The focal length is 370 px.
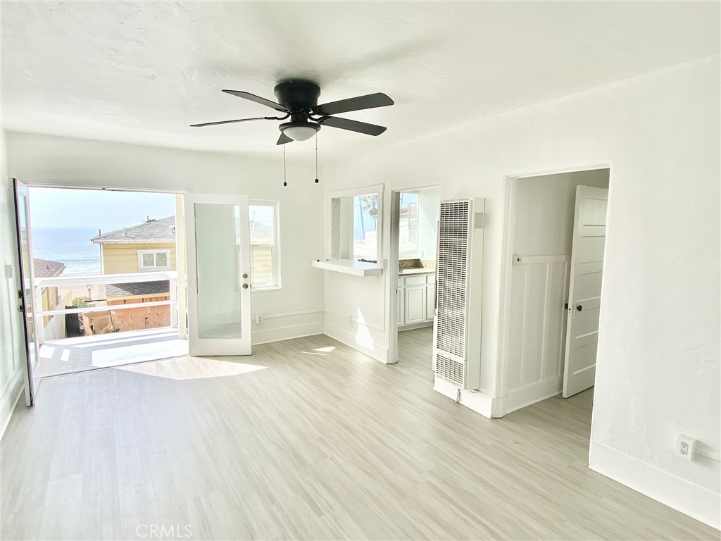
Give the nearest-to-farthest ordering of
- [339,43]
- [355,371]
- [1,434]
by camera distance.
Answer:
[339,43] < [1,434] < [355,371]

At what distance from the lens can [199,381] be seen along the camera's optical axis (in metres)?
4.00

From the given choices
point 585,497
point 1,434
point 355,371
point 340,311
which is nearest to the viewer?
point 585,497

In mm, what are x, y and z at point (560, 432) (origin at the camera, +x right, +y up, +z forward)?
(1634, -1328, 2994)

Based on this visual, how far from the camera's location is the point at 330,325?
18.8ft

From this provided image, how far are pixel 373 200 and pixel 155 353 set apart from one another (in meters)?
3.75

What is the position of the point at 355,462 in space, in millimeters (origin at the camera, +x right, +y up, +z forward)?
(-37, -1357, 2588)

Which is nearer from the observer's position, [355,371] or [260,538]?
[260,538]

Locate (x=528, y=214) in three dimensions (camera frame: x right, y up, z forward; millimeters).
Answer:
(1486, 495, 3236)

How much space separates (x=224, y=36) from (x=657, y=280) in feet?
9.01

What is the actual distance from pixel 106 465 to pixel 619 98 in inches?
164

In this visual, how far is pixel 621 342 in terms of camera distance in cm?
237

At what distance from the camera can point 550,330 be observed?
3596 mm

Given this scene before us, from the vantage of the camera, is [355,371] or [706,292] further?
[355,371]

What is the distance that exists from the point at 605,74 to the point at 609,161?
526mm

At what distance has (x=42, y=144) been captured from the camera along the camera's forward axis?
382 centimetres

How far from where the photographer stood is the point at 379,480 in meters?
2.40

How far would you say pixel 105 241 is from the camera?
846cm

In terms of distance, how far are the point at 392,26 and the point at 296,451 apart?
2.75 m

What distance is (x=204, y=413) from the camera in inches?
129

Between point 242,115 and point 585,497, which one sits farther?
point 242,115

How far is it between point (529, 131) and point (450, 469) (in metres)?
2.56

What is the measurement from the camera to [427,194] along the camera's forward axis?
253 inches
